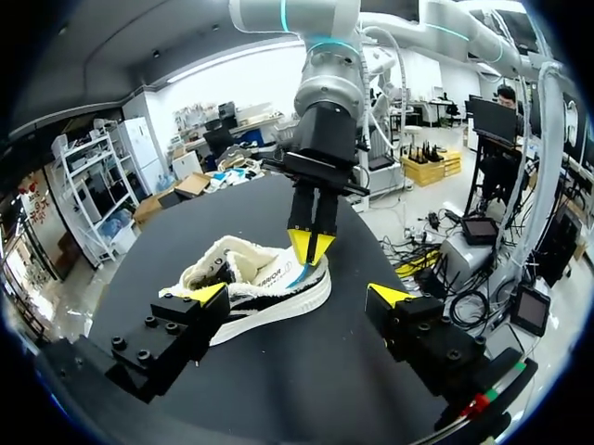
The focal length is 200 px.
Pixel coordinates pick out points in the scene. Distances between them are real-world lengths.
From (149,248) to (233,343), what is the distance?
1.404 ft

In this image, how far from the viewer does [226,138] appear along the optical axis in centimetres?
300.6

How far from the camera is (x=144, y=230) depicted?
56.3 cm

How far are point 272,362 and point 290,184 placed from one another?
1.570 ft

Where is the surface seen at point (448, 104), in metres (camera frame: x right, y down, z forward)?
(4.573, -3.463, 3.905)

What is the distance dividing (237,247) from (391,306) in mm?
193

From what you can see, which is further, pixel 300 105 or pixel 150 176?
pixel 150 176

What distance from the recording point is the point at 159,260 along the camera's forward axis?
15.37 inches

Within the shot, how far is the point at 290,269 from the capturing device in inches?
8.94

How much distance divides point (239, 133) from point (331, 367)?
4.449 metres

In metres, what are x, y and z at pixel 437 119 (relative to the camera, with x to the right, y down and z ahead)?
(4.109, -2.920, 4.193)

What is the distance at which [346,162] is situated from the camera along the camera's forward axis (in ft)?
0.687

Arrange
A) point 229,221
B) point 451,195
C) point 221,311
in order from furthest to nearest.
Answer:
point 451,195 > point 229,221 > point 221,311

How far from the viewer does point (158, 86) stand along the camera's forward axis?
3.040 m

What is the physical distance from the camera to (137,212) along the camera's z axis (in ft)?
4.584

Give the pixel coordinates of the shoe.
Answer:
(250,283)

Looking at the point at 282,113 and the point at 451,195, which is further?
the point at 282,113

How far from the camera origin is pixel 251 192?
591 millimetres
